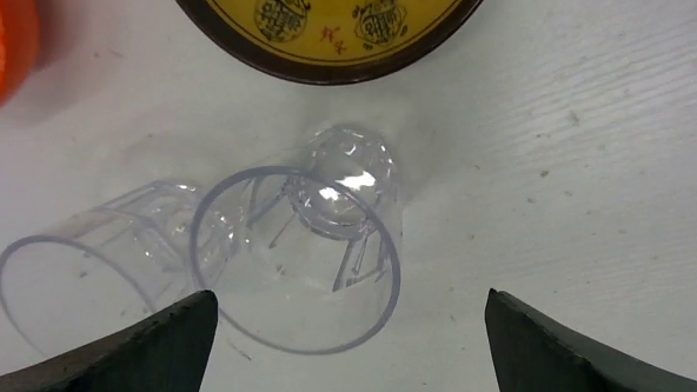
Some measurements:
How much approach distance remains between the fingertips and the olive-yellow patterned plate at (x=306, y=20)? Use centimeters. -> 12.1
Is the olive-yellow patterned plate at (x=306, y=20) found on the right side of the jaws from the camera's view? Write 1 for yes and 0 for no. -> 0
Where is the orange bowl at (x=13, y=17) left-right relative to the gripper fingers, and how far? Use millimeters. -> left: 142
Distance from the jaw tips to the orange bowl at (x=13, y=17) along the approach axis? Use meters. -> 0.120
